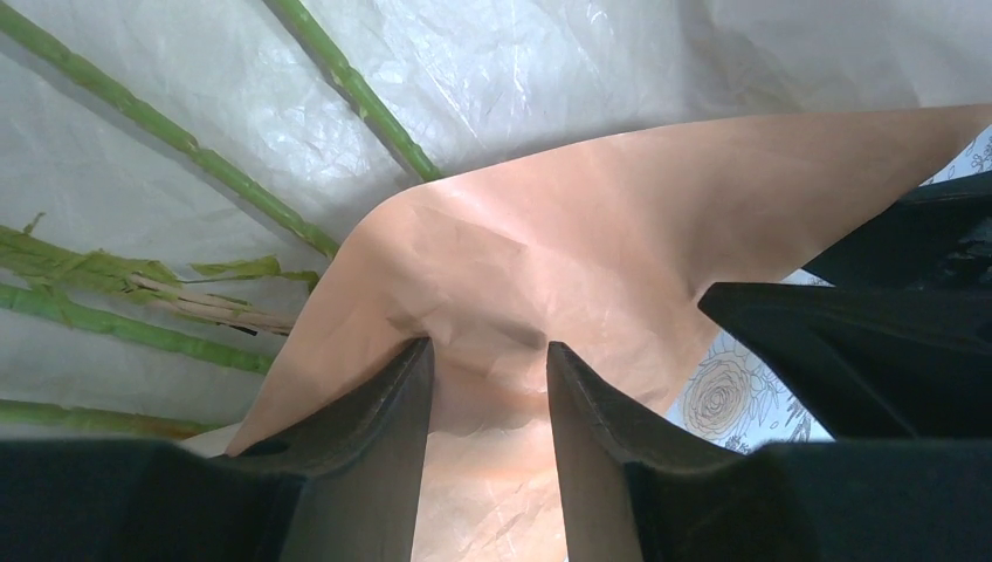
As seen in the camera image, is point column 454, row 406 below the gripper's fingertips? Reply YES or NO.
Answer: YES.
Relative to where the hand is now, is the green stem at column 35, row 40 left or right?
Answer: Left!
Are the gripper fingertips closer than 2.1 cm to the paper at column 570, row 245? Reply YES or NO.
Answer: NO
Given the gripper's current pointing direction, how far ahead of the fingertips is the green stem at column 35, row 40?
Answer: The green stem at column 35, row 40: 21 mm.
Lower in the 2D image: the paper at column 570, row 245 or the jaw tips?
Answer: The jaw tips are lower in the 2D image.
